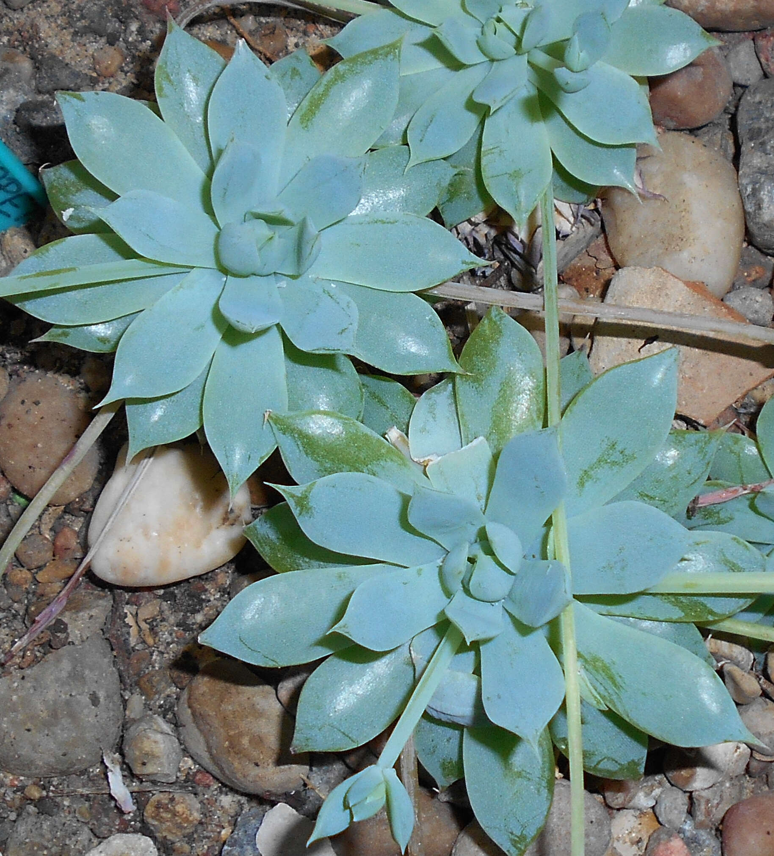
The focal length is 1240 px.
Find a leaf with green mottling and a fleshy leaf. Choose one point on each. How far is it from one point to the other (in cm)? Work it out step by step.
Leaf with green mottling: pixel (498, 381), depth ≈ 29.9 cm
Fleshy leaf: pixel (288, 616), depth ≈ 28.8 cm
Gap in the image plane ≈ 7.4 cm
Depth gap = 29.9 - 28.8 = 1.1 cm
Total distance = √(gap in the image plane² + depth gap²) = √(7.4² + 1.1²) = 7.5 cm
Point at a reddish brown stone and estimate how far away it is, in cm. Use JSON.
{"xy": [692, 92], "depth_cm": 36.9}
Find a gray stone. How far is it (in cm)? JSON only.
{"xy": [152, 749], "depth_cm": 35.9}
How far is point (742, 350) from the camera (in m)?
0.357
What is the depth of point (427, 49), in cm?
32.2
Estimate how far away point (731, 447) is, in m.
0.330
